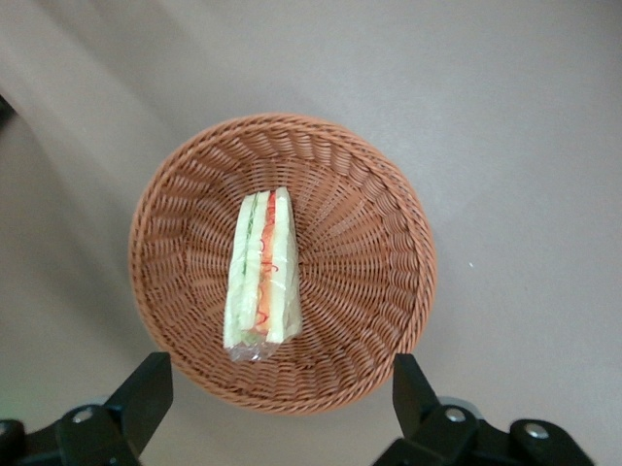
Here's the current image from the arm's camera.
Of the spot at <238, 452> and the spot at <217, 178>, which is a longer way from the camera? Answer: spot at <238, 452>
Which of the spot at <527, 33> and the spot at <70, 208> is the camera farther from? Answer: spot at <70, 208>
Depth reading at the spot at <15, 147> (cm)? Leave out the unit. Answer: 41.2
